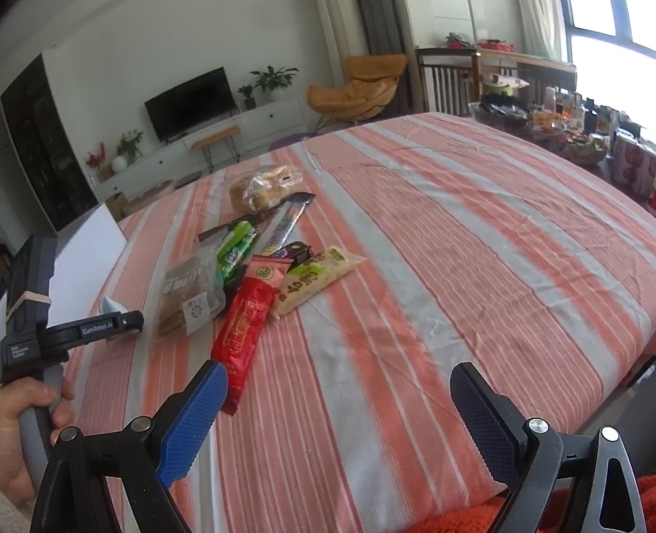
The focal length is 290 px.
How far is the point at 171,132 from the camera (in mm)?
2456

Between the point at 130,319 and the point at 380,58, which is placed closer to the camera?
the point at 130,319

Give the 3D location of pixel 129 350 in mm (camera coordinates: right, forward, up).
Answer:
(-224, 260, -91)

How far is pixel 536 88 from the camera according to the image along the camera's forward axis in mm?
1964

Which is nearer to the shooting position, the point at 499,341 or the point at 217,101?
the point at 499,341

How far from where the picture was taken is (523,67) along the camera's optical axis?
1970 mm

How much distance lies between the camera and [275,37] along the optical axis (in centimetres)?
222.7

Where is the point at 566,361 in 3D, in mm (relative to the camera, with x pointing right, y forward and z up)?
(175, 151, -67)

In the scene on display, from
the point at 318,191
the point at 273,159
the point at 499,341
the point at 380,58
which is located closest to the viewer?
the point at 499,341

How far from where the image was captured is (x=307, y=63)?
2.464 meters

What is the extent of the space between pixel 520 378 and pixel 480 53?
2.103 m

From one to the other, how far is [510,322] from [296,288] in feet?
0.599

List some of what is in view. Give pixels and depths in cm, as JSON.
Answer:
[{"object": "red foil packet", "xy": [241, 328], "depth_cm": 21.5}]

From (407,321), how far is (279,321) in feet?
0.359

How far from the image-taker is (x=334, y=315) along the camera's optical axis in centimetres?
24.1

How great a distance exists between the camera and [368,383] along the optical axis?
18.6 centimetres

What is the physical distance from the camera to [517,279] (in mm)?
220

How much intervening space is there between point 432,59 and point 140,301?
258.7cm
